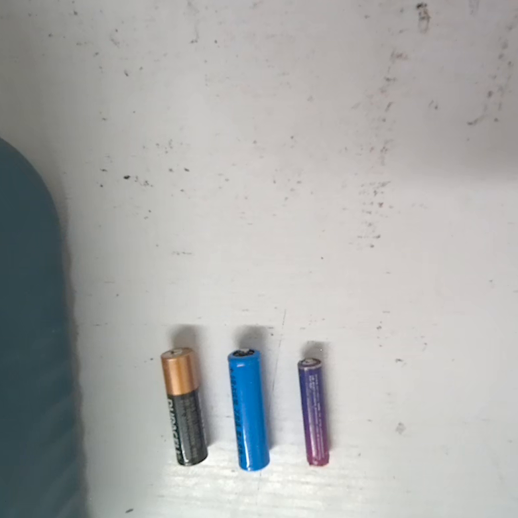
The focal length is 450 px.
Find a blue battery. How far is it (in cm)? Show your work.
Pixel: (244, 359)
Edge pixels: (243, 350), (253, 470)
Size in pixels = √((253 − 243)² + (470 − 350)²) = 120 px
True size ≈ 5.0 cm
Depth = focal length × true size ÷ size in pixels = 450 × 5.0 ÷ 120 = 18.8 cm
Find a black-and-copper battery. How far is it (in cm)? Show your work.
Pixel: (178, 359)
Edge pixels: (177, 348), (194, 464)
Size in pixels = √((194 − 177)² + (464 − 348)²) = 117 px
True size ≈ 4.9 cm
Depth = focal length × true size ÷ size in pixels = 450 × 4.9 ÷ 117 = 18.8 cm
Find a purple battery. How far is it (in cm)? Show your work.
Pixel: (310, 365)
Edge pixels: (309, 358), (318, 465)
Size in pixels = √((318 − 309)² + (465 − 358)²) = 107 px
True size ≈ 4.5 cm
Depth = focal length × true size ÷ size in pixels = 450 × 4.5 ÷ 107 = 18.9 cm
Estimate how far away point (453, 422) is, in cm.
18.8
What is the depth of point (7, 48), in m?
0.179
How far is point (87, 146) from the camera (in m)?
0.184
